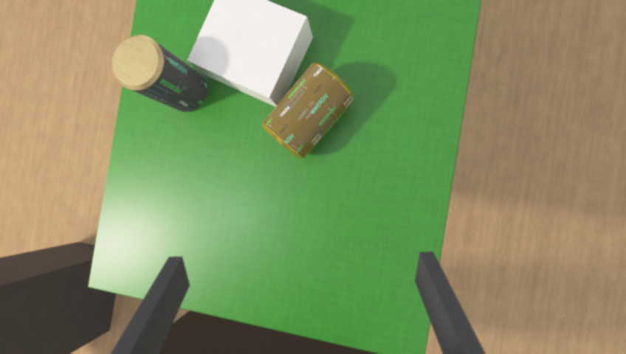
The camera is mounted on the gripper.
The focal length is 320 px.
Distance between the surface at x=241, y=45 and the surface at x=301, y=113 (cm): 12.8
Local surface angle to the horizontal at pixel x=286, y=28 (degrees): 0
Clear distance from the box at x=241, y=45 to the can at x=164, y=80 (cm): 0.5
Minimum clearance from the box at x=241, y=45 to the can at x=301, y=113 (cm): 0.9
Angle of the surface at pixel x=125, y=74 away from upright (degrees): 90
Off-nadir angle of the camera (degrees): 8
